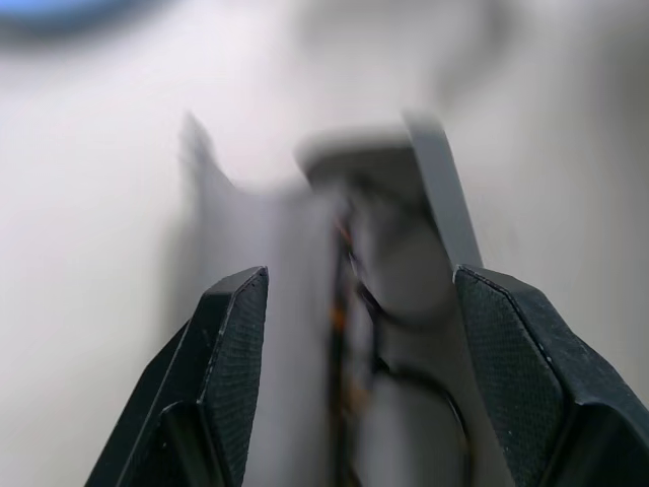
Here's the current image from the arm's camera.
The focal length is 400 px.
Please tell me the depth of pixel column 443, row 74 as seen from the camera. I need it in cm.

20.7

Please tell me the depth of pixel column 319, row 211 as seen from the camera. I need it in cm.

18.6

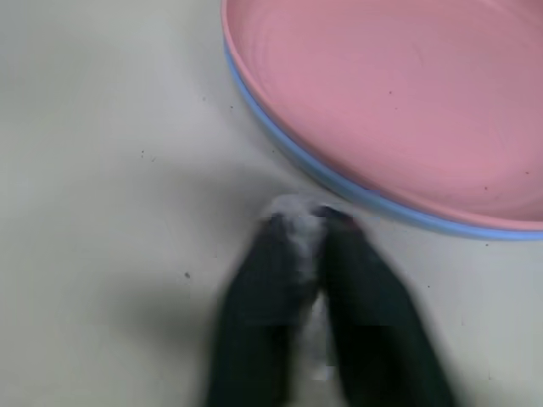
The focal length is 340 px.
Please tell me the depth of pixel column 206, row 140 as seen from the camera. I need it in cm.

14.5

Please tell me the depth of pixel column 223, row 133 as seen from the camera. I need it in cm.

14.7

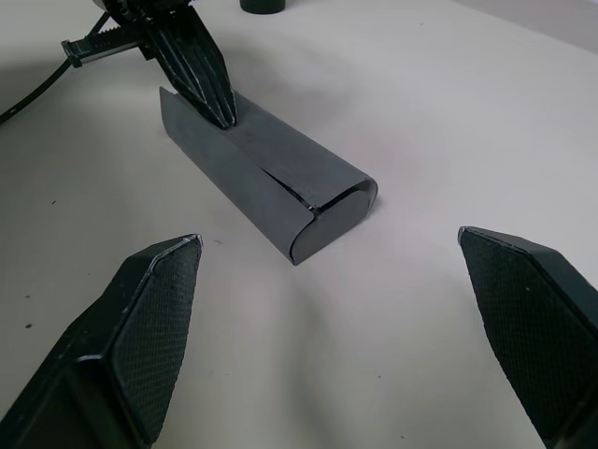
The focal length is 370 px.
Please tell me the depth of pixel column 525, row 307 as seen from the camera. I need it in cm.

7.3

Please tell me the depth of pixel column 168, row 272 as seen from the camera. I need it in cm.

7.8

